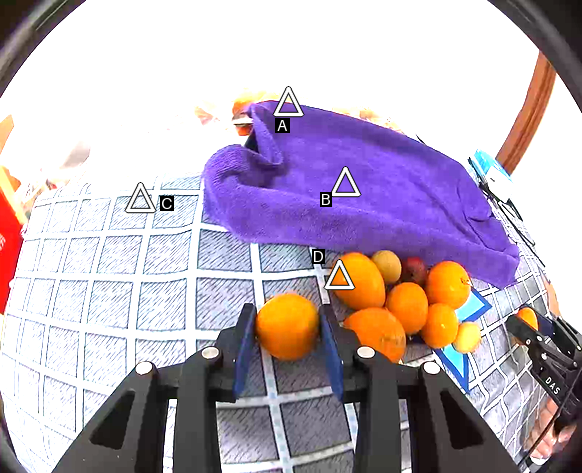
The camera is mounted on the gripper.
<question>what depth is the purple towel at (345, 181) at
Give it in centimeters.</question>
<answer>22.0 centimeters, roughly.</answer>
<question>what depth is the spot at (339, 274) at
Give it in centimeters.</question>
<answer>Somewhere near 13.2 centimeters.</answer>
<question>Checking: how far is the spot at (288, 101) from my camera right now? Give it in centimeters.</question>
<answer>About 29.3 centimeters.</answer>
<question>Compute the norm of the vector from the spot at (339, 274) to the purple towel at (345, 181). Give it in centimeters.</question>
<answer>It comes to 12.1 centimeters.</answer>
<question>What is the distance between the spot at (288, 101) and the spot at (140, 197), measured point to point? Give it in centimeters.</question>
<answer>About 24.8 centimeters apart.</answer>
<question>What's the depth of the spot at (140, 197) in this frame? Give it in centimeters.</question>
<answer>It's about 15.9 centimeters away.</answer>
